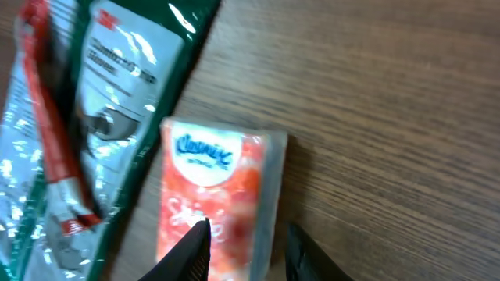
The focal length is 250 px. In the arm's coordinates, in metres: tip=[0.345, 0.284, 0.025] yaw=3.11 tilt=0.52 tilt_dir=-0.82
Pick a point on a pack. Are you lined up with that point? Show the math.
Pack: at (215, 179)
Spot straight below the gripper: (257, 221)
Gap right in the picture ≈ -0.019 m
Gap up in the picture ≈ 0.017 m
Picture right, in the arm's axes = (cos(yaw), sin(yaw)) = (cos(3.11), sin(3.11)) = (-1.000, 0.032)
Picture up, in the arm's axes = (-sin(yaw), cos(yaw)) = (-0.032, -1.000)
Move = gap right × picture right + gap up × picture up = -0.019 × (-1.000, 0.032) + 0.017 × (-0.032, -1.000) = (0.018, -0.018) m
New position = tip + move = (0.345, 0.284) + (0.018, -0.018) = (0.363, 0.266) m
Distance to move = √(0.018² + (-0.018)²) = 0.025 m
Lined up (within 0.02 m)? 0.025 ≥ 0.02, so no
